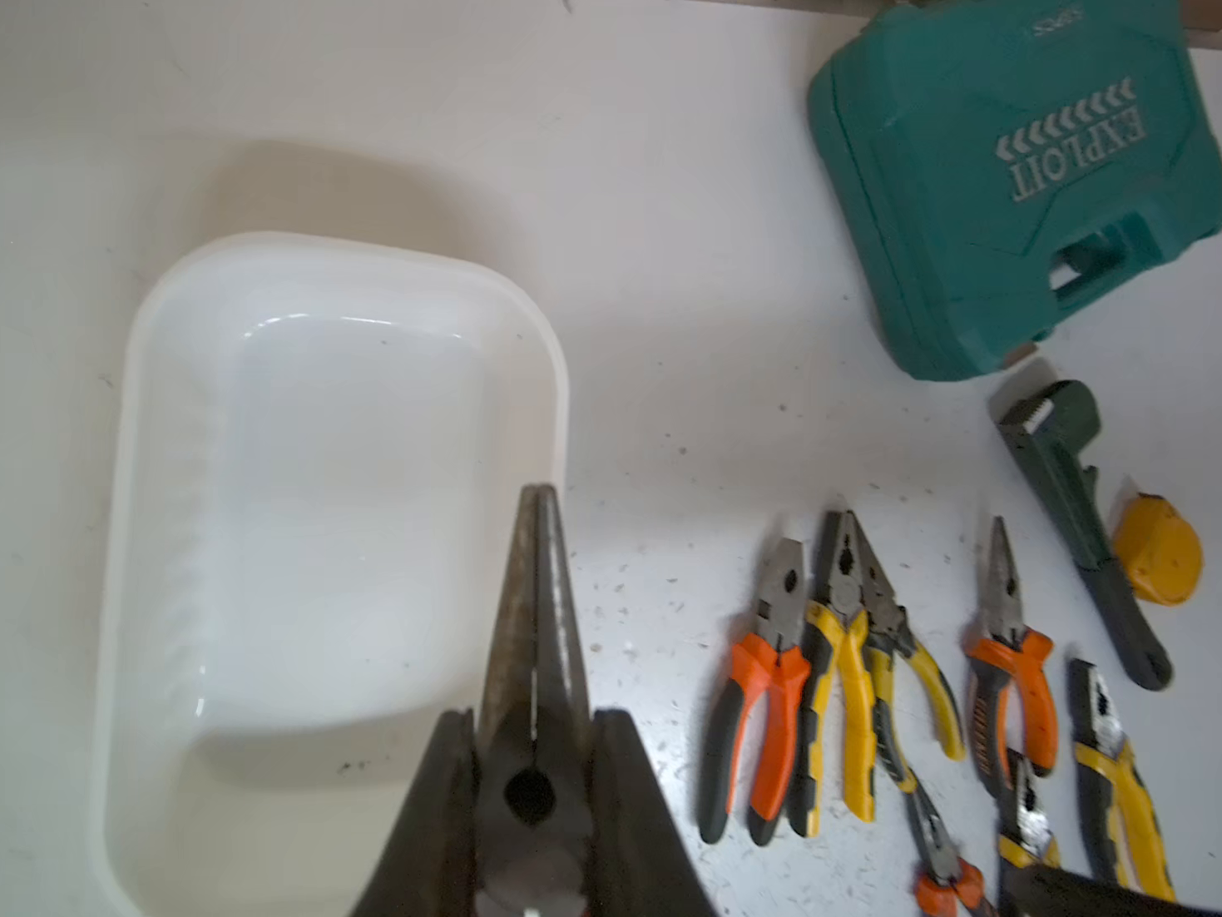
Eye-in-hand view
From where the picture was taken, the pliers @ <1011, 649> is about 36 centimeters away.
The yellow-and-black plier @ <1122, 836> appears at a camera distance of 38 centimeters.
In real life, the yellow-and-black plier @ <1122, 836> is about 13 centimeters long.
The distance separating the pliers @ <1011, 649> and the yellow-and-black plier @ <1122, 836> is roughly 16 centimeters.
